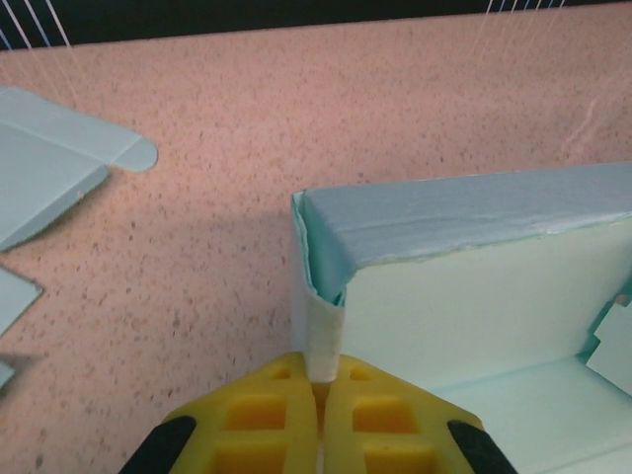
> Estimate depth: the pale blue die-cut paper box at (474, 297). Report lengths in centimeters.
~13.0 cm
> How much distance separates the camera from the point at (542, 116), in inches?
~14.2 in
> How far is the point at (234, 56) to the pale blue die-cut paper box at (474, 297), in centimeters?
~37.3 cm
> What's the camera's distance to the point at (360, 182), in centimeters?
~29.7 cm
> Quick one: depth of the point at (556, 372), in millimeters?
~163 mm
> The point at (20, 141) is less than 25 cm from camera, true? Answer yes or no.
no
